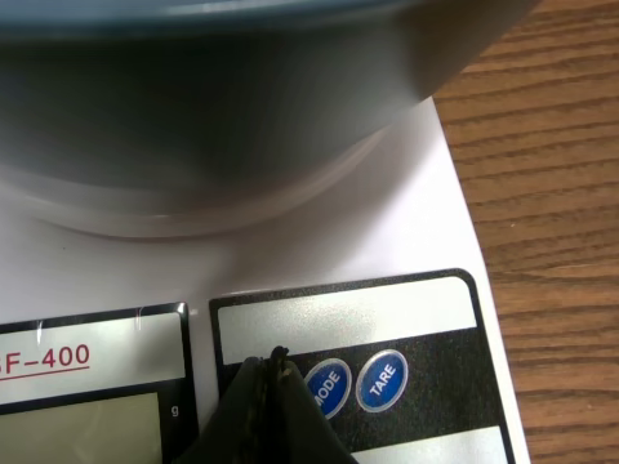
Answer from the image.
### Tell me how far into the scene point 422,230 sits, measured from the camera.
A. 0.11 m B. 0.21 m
A.

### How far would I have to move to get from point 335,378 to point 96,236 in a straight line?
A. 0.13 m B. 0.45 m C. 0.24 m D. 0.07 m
D.

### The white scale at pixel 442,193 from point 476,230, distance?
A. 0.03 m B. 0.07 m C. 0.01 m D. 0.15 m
A.

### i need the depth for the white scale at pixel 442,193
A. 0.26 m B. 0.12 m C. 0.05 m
B.

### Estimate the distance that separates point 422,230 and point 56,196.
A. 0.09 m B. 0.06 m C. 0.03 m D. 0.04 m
A.

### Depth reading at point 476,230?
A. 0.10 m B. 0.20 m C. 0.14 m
C.

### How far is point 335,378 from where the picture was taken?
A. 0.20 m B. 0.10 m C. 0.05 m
B.

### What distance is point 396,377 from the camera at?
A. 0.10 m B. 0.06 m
A.

